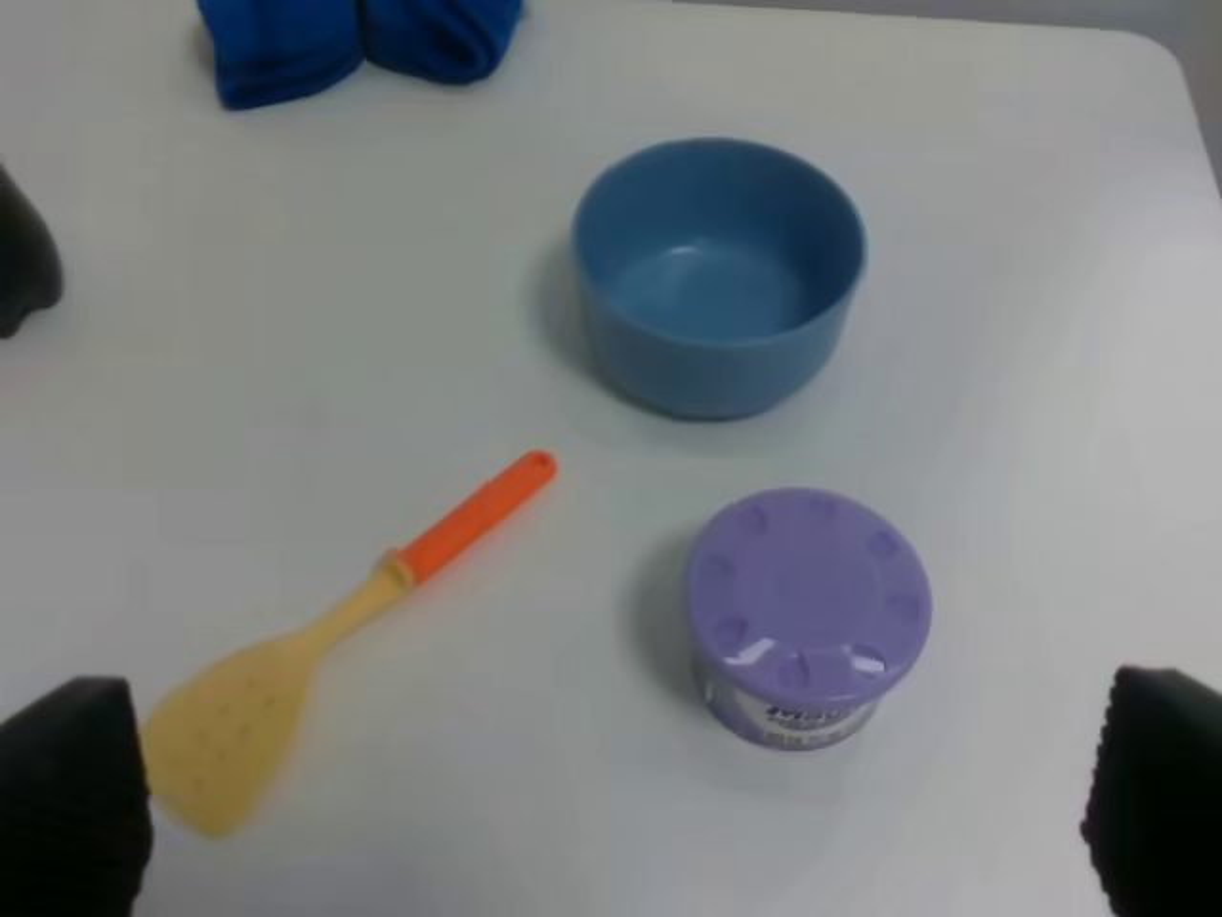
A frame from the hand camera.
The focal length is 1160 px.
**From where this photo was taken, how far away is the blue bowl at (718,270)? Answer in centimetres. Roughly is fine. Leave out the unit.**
50

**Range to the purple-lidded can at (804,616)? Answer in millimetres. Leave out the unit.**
351

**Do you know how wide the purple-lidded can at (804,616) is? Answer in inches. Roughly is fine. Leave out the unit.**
3

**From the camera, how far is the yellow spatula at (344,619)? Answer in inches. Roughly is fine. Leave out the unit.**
16

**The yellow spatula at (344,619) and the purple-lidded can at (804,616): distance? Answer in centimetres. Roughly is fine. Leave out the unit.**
16

